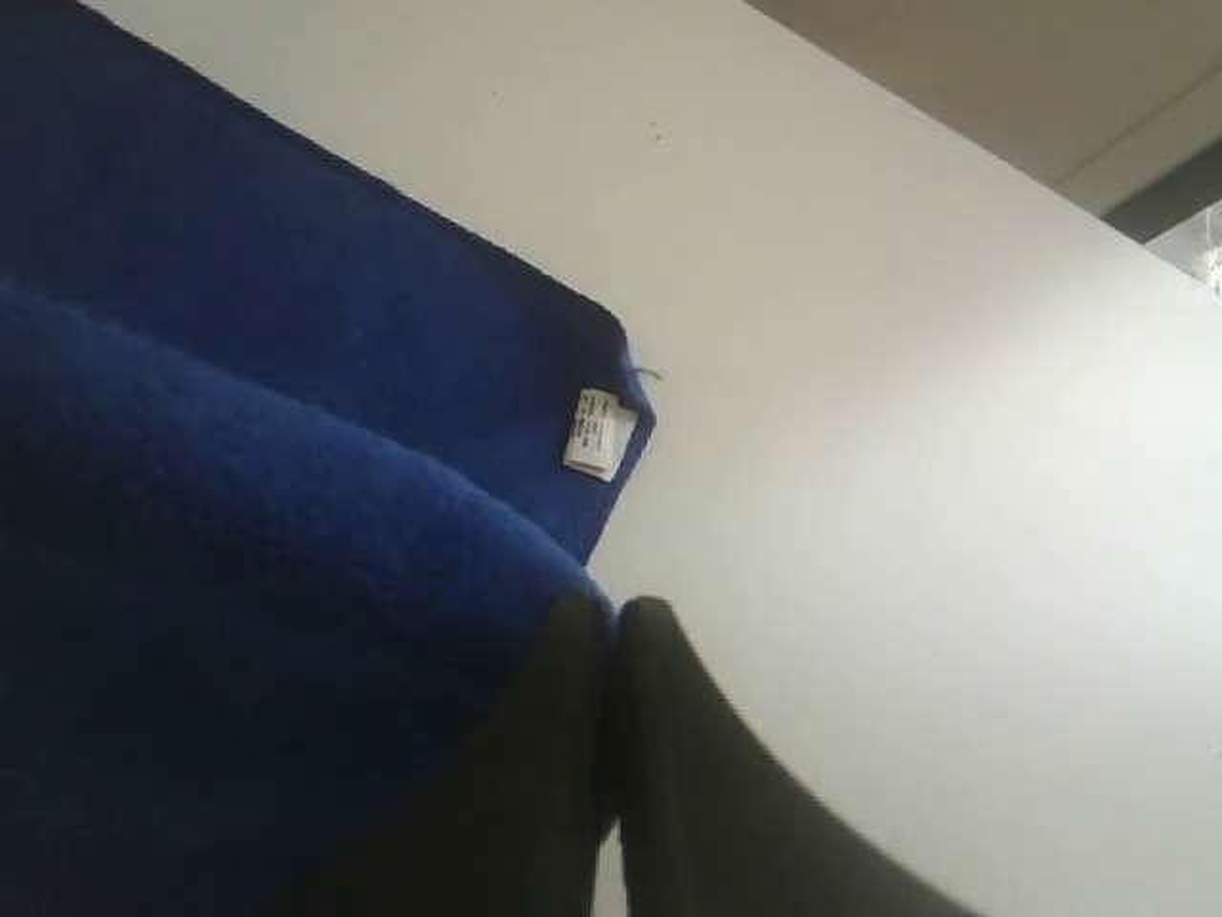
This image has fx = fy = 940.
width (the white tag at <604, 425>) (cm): 1.9
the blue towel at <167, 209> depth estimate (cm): 27.9
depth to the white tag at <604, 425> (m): 0.310
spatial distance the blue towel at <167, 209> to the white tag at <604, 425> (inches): 5.8
